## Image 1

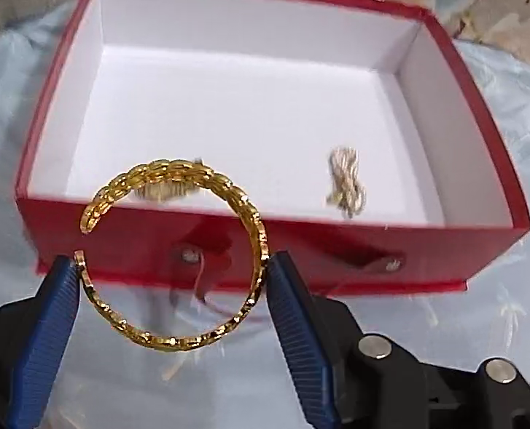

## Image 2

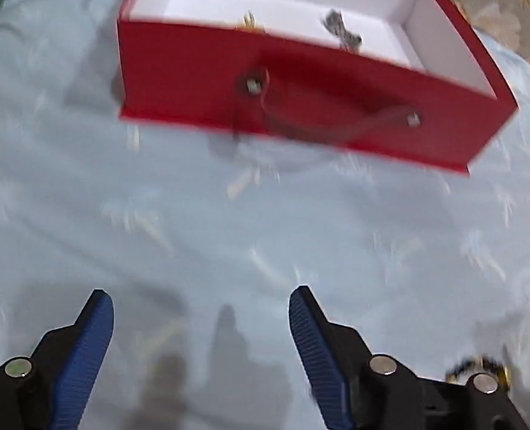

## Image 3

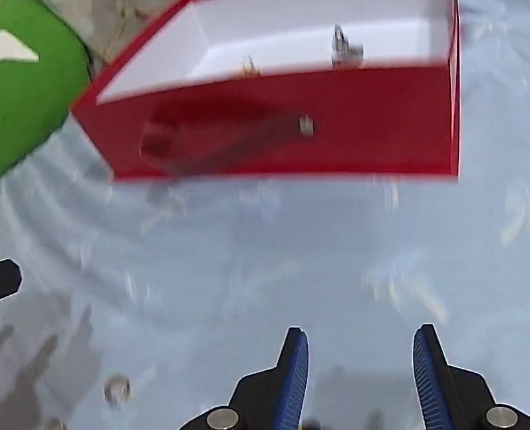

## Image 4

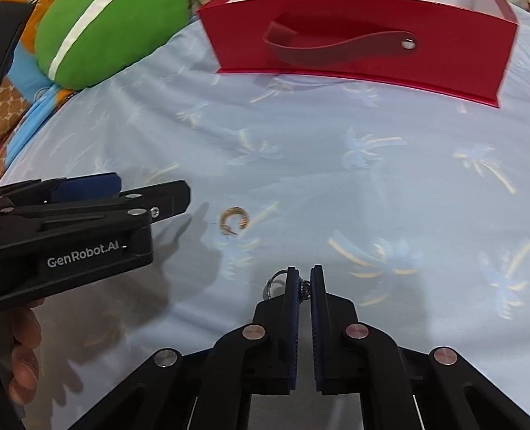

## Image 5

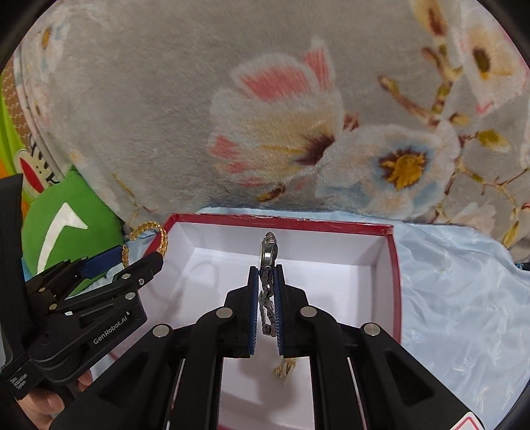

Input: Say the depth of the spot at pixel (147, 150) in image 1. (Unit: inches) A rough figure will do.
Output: about 13 inches
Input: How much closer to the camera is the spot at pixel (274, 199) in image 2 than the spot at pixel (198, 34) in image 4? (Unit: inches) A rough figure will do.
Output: 6 inches
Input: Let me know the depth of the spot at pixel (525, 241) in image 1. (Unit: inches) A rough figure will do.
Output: about 16 inches
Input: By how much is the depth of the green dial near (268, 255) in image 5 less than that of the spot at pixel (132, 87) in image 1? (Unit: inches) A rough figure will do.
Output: 10 inches
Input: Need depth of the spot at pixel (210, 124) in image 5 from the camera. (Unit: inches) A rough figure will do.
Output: about 9 inches
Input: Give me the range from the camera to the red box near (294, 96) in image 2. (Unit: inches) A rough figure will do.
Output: about 10 inches
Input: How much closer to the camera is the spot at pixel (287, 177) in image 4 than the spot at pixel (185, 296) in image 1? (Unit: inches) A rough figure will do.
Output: 4 inches
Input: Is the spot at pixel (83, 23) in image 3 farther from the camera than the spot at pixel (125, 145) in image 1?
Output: yes
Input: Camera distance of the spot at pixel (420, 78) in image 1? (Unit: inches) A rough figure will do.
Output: about 17 inches
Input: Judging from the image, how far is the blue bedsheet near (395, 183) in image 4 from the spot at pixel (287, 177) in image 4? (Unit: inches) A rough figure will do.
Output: about 3 inches
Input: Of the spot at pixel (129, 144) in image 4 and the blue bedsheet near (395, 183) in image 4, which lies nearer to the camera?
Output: the blue bedsheet near (395, 183) in image 4
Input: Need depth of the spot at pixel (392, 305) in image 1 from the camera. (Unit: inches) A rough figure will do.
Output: about 13 inches
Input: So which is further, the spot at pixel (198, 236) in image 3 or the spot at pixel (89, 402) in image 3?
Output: the spot at pixel (198, 236) in image 3
